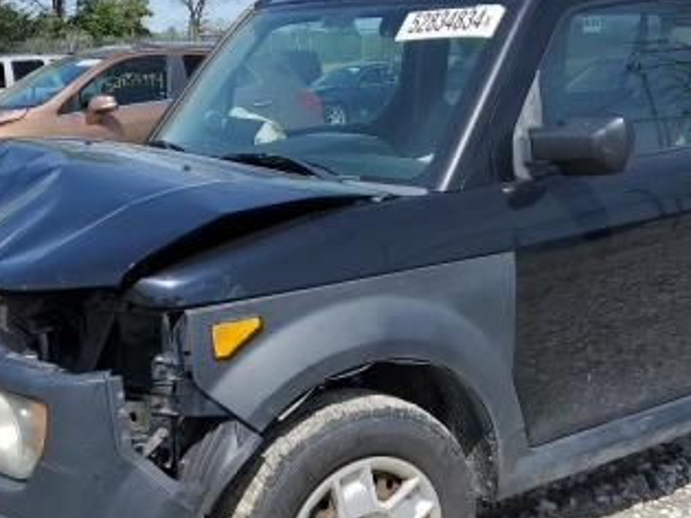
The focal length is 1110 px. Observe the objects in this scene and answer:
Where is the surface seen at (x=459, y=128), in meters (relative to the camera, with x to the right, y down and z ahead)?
(0.34, -0.38, 3.31)

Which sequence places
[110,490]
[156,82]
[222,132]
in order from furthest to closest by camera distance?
[156,82] → [222,132] → [110,490]

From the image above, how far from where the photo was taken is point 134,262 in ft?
8.87

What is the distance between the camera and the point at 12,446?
2.84m

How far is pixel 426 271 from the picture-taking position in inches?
122

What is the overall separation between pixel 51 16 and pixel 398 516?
4482 centimetres

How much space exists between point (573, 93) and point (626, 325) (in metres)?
0.77

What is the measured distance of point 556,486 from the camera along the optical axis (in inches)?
170

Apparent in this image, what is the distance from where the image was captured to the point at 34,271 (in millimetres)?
2817

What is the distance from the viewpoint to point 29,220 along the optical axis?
123 inches

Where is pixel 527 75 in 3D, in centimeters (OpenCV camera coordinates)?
(56, -56, 340)

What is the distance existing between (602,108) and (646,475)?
63.7 inches

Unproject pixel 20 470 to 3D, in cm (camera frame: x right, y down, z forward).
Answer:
(-82, 53, 281)

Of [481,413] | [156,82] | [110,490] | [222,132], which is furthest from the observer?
[156,82]

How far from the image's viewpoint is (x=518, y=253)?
3282 millimetres

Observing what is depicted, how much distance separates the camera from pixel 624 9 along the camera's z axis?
3714 mm

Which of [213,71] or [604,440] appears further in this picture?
[213,71]

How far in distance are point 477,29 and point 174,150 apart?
1.16 meters

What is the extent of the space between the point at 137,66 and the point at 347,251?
960cm

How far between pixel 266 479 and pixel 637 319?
1468 mm

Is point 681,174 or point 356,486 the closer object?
point 356,486

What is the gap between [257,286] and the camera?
2790mm

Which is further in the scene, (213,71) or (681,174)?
(213,71)
